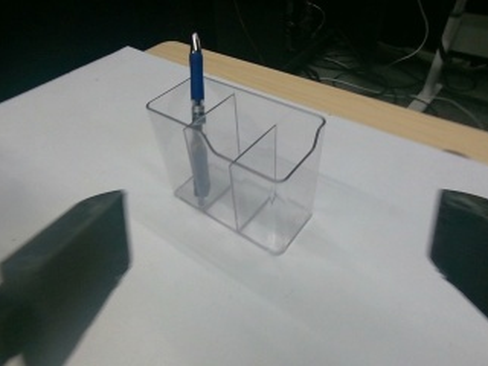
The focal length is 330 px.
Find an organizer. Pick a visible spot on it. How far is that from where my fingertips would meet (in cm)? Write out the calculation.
Where the fingertips would meet: pixel (274, 201), depth: about 11.2 cm
Organizer: pixel (252, 133), depth: about 27.1 cm
Forward = object depth - fingertip depth = 27.1 - 11.2 = 15.9 cm
Right of the fingertips: about -0.5 cm
Down from the fingertips: about -4.6 cm
Distance = sqrt(forward^2 + right^2 + down^2) = sqrt(15.9^2 + (-0.5)^2 + (-4.6)^2) = 16.6 cm
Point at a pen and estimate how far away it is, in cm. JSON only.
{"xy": [197, 141], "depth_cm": 23.9}
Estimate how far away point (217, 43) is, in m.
1.56
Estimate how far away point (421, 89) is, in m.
1.66
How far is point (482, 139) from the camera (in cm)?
39.4
